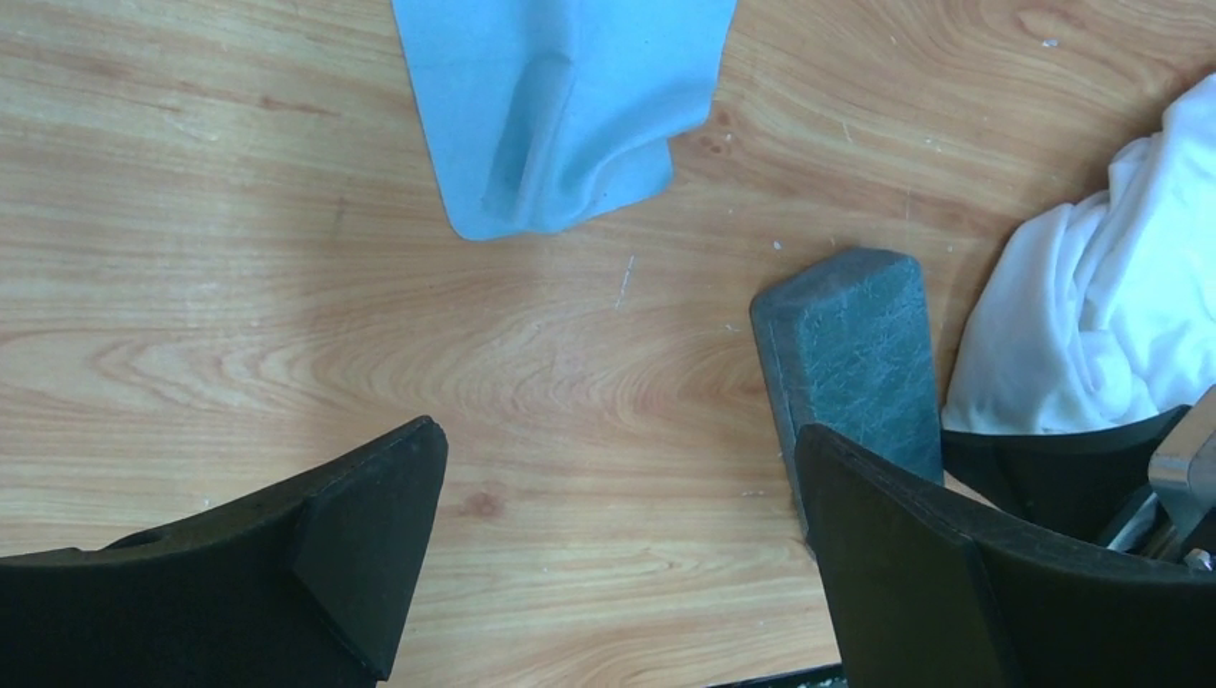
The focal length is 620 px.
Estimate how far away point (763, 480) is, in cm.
30.2
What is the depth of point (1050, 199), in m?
0.320
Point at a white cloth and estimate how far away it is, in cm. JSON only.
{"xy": [1087, 351], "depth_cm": 28.3}
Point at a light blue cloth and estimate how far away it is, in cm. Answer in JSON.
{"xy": [564, 82], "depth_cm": 20.3}
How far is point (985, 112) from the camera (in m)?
0.285
